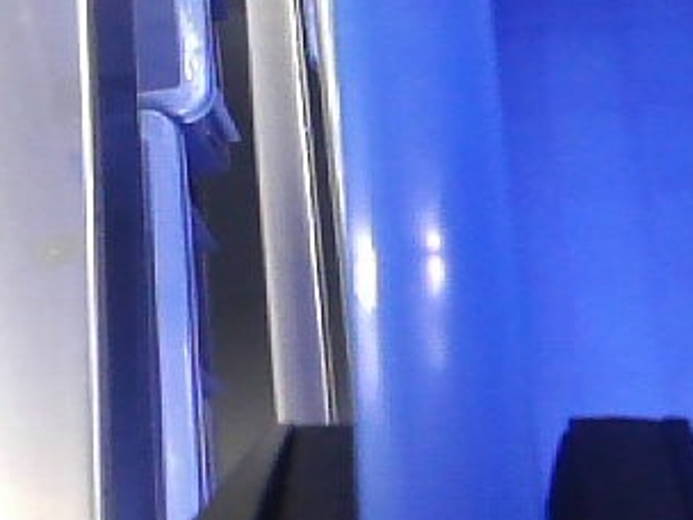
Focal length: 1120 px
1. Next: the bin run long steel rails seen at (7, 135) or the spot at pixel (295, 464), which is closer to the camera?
The spot at pixel (295, 464) is nearer.
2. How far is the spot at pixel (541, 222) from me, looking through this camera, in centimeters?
It's about 27.0cm away.
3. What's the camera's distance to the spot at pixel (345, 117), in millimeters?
Close to 90mm.
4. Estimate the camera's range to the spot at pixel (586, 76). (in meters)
The depth is 0.275m.
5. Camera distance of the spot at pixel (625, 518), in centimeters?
It's roughly 9.1cm from the lens.
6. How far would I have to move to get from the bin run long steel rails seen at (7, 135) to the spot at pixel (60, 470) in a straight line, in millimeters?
roughly 75mm
